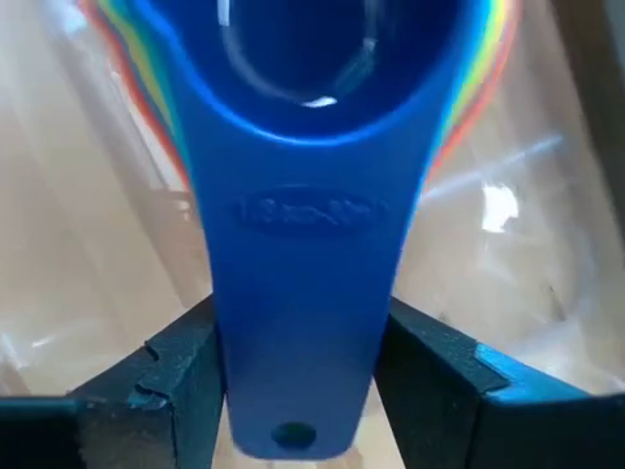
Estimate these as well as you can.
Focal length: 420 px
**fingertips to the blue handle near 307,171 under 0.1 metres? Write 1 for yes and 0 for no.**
1

